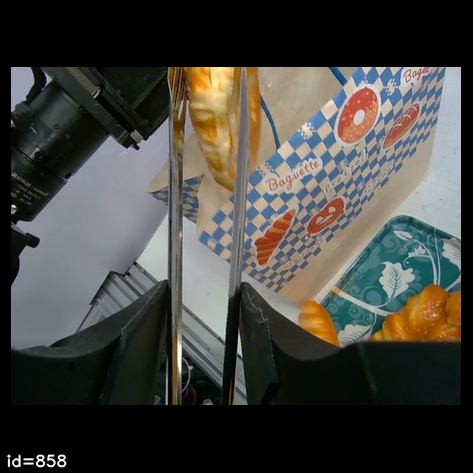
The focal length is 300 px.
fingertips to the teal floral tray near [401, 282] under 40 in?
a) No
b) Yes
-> b
